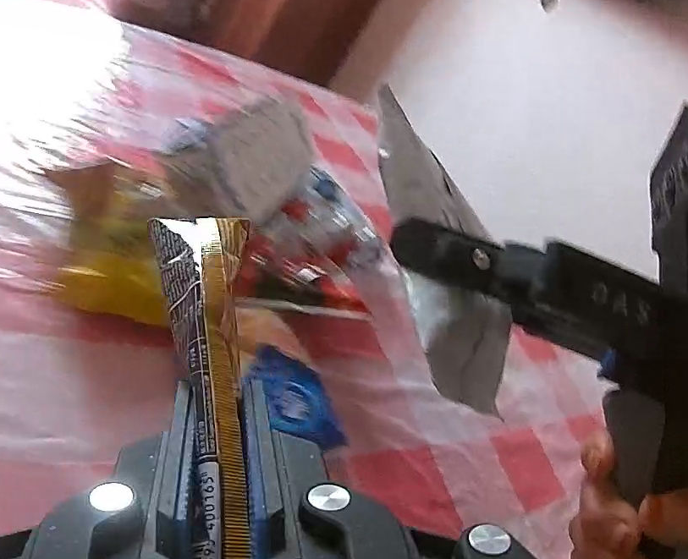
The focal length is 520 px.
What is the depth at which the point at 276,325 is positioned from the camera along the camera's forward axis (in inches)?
9.03

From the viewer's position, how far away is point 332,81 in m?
1.77

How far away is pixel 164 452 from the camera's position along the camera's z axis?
90mm

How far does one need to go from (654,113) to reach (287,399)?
3.068ft

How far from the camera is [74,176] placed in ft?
0.67

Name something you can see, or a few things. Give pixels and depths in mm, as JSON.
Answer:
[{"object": "long gold-and-black stick wrapper", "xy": [204, 324], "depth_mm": 116}, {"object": "blue pack", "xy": [296, 400], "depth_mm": 206}]

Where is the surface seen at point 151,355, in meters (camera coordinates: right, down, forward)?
(-0.077, 0.031, 0.198)

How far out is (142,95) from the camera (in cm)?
36.3

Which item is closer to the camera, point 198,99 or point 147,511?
point 147,511

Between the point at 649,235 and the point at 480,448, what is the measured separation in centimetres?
72.6

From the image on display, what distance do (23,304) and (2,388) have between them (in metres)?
0.04

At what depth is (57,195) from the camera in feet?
0.76

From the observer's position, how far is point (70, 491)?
0.454ft

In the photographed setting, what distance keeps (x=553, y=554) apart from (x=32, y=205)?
337 millimetres

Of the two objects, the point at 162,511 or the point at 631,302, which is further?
the point at 631,302

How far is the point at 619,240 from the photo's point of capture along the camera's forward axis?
0.85 metres

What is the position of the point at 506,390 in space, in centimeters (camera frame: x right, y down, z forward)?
(11.4, 7.5, 34.1)

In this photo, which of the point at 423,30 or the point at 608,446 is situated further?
the point at 423,30
